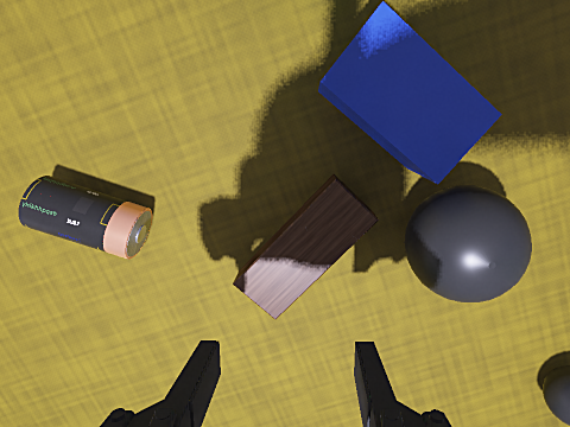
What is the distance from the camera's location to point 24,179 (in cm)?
24.6

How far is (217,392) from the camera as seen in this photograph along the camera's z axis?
10.91 inches

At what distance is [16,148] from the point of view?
24.1cm

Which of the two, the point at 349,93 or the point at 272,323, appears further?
the point at 272,323

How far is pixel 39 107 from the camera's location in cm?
23.4

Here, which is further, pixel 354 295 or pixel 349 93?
pixel 354 295

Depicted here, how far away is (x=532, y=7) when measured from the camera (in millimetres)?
198

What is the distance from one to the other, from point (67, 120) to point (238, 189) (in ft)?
0.363

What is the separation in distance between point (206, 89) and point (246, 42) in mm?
37

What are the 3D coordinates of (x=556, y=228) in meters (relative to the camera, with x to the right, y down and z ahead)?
(0.181, 0.010, 0.228)

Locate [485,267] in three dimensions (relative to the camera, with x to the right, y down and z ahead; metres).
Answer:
(0.098, 0.026, 0.170)

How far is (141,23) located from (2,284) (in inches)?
7.81

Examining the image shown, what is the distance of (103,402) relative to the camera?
286 millimetres

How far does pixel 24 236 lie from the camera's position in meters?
0.256

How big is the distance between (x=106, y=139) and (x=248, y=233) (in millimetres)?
105

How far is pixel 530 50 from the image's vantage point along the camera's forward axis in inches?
8.01

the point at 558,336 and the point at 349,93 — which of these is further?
the point at 558,336
